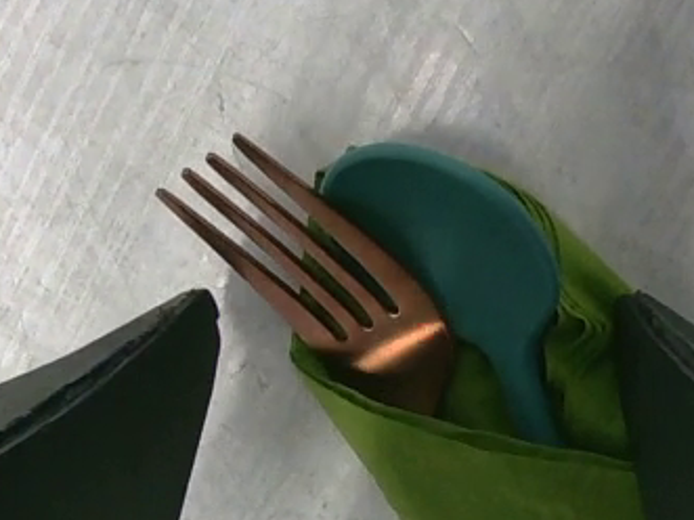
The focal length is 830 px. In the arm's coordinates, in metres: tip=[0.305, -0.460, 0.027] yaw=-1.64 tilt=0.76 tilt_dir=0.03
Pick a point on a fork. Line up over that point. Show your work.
Fork: at (388, 347)
Where the gripper would land: (418, 309)
Gap right in the image ≈ -0.005 m
Gap up in the image ≈ -0.004 m
Image right, in the arm's axes = (cos(yaw), sin(yaw)) = (cos(-1.64), sin(-1.64)) = (-0.069, -0.998)
Image up, in the arm's axes = (-sin(yaw), cos(yaw)) = (0.998, -0.069)
Move = gap right * image right + gap up * image up = -0.005 * (-0.069, -0.998) + (-0.004) * (0.998, -0.069) = (-0.004, 0.005) m
Goal = tip + move = (0.305, -0.460) + (-0.004, 0.005) = (0.301, -0.455) m
Length of the move = sqrt((-0.004)^2 + 0.005^2) = 0.006 m
Lined up already (within 0.02 m)? 0.006 < 0.02, so yes
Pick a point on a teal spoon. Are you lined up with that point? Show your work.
Teal spoon: at (462, 235)
Where the gripper would land: (418, 309)
Gap right in the image ≈ 0.009 m
Gap up in the image ≈ 0.016 m
Image right, in the arm's axes = (cos(yaw), sin(yaw)) = (cos(-1.64), sin(-1.64)) = (-0.069, -0.998)
Image up, in the arm's axes = (-sin(yaw), cos(yaw)) = (0.998, -0.069)
Move = gap right * image right + gap up * image up = 0.009 * (-0.069, -0.998) + 0.016 * (0.998, -0.069) = (0.015, -0.010) m
Goal = tip + move = (0.305, -0.460) + (0.015, -0.010) = (0.320, -0.470) m
Length of the move = sqrt(0.015^2 + (-0.010)^2) = 0.018 m
Lined up (within 0.02 m)? 0.018 < 0.02, so yes
